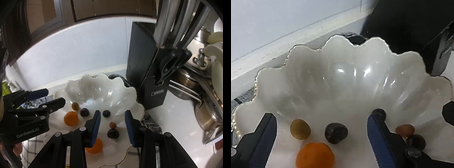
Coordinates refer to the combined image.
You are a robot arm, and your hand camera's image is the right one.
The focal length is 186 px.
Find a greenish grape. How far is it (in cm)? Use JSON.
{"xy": [300, 129], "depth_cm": 22.6}
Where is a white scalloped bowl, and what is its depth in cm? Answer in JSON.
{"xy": [348, 75], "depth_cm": 27.8}
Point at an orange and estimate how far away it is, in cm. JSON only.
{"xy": [315, 161], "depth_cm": 18.2}
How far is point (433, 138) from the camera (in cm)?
20.1
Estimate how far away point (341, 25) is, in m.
0.337
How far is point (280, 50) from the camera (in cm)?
29.6
